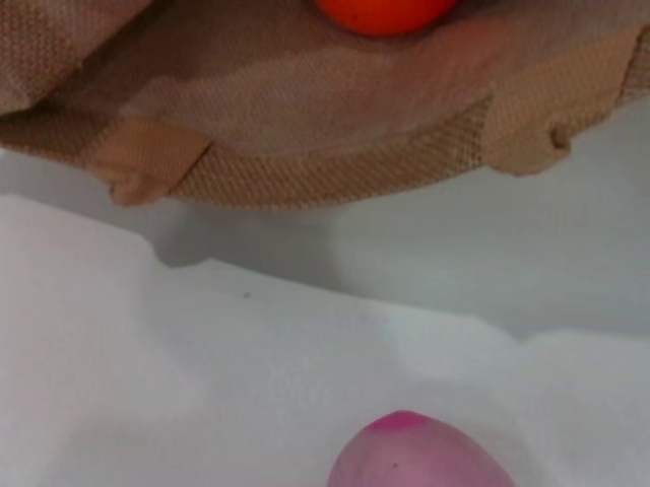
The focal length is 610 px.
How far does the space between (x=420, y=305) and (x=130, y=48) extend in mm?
165

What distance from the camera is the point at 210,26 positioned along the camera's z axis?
0.279m

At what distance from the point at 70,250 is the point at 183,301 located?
59mm

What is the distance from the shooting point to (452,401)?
240 mm

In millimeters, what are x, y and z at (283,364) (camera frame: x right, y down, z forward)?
(-20, 49, 251)

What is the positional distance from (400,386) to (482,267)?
0.061 m

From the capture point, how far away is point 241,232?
27.5 centimetres

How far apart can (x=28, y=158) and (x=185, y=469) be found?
0.548 ft

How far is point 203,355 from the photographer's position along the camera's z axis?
25.5cm

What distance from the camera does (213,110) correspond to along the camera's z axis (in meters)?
0.258

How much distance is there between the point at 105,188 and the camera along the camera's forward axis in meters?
0.289

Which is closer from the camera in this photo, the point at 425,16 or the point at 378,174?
the point at 378,174

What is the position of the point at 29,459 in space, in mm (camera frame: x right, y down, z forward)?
(-119, 84, 244)

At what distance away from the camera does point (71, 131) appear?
248mm

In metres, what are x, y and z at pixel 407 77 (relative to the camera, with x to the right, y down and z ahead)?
(0.030, -0.066, 0.244)

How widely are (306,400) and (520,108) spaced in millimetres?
142

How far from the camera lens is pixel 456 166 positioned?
6.65 inches

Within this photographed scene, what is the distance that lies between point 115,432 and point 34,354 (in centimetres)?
5.1

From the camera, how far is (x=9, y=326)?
0.874 ft
